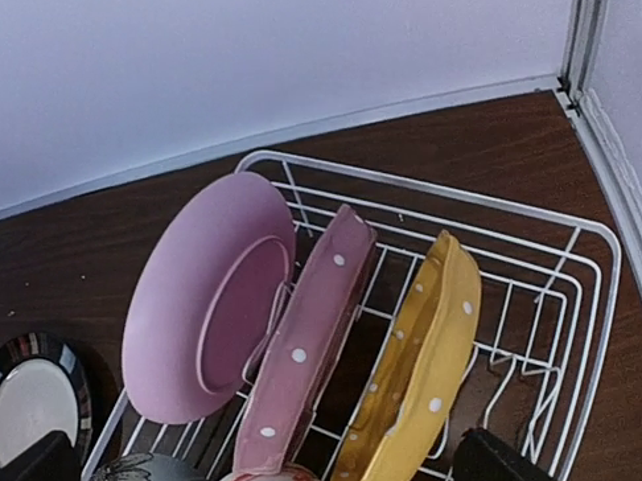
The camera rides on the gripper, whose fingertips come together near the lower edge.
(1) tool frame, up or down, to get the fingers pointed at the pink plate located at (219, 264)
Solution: To aim directly at the pink plate located at (219, 264), the end effector must shift, in its own frame, down.
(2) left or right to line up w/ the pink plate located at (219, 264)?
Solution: Left, no doubt.
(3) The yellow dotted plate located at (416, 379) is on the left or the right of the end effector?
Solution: Confirmed: right.
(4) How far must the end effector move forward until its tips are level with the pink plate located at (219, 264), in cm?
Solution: Around 17 centimetres to go.
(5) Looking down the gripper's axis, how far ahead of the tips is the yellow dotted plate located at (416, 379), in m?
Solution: Estimated 0.07 metres.
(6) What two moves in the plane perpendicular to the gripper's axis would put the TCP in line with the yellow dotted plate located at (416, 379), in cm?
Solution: The gripper should go 7 centimetres to the right and 5 centimetres down.
